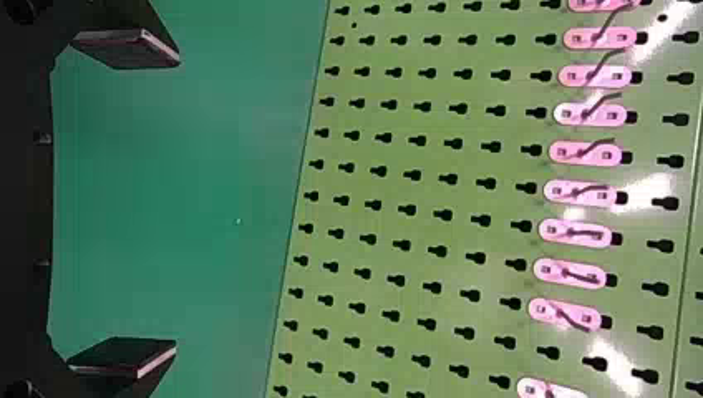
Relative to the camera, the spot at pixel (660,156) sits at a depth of 0.479 m.
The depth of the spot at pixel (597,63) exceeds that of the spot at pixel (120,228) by 0.185 m.
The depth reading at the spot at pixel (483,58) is 0.570 m.
